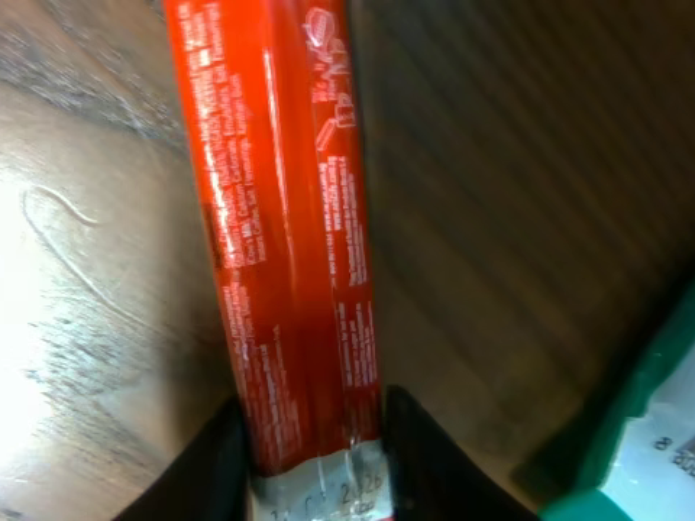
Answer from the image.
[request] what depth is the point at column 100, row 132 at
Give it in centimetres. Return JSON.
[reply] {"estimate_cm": 7.5}
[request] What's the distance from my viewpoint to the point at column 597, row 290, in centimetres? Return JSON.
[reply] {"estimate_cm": 11.1}
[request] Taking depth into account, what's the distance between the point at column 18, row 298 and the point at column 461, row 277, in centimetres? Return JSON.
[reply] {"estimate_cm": 8.5}
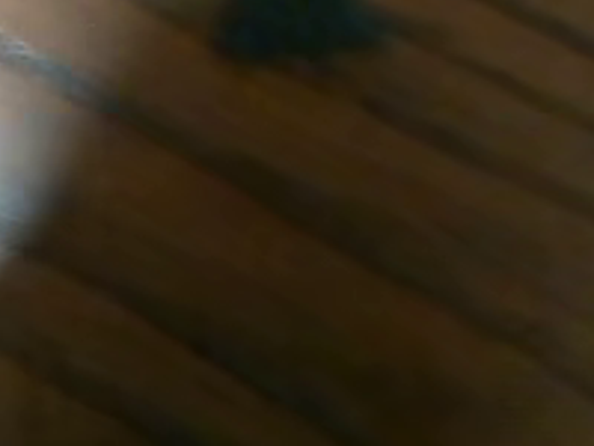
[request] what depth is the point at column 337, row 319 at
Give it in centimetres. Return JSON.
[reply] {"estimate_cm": 10.5}
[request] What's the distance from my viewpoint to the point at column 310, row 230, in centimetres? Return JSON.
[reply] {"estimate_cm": 10.2}
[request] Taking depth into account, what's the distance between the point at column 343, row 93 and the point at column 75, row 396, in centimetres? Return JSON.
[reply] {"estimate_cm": 4.4}
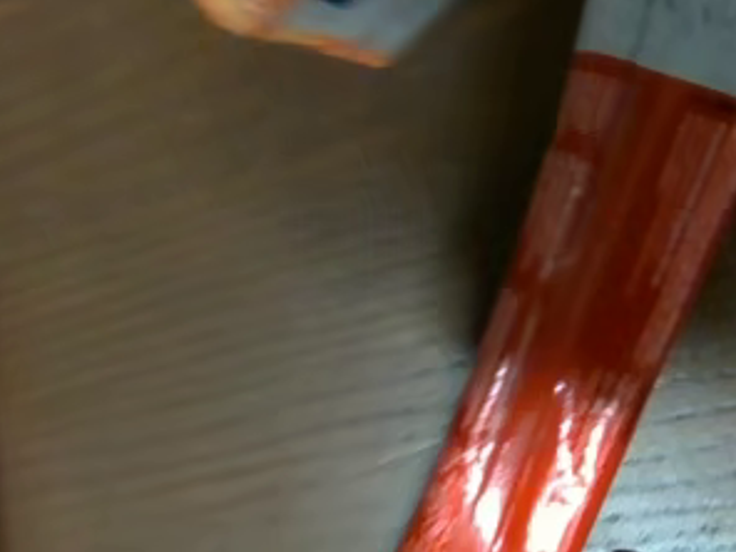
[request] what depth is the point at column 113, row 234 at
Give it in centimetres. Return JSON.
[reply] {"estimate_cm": 15.5}
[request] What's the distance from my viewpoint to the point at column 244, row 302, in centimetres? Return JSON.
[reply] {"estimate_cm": 14.8}
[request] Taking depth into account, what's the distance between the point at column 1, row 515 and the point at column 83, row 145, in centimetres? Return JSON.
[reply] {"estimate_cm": 8.3}
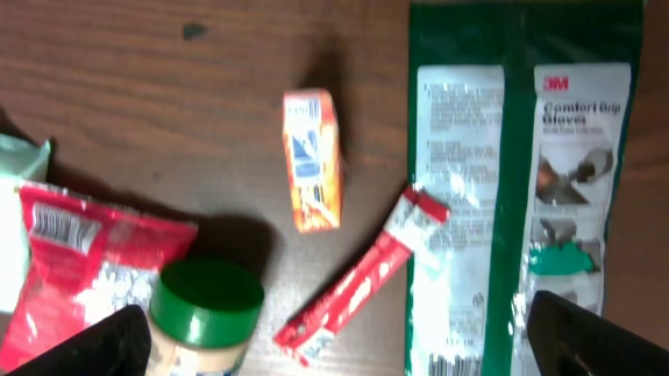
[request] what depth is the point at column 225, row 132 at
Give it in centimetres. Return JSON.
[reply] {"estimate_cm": 24.7}
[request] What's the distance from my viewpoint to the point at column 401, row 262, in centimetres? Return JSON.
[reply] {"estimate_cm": 24.8}
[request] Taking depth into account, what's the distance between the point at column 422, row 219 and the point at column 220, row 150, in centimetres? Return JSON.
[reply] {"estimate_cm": 14.0}
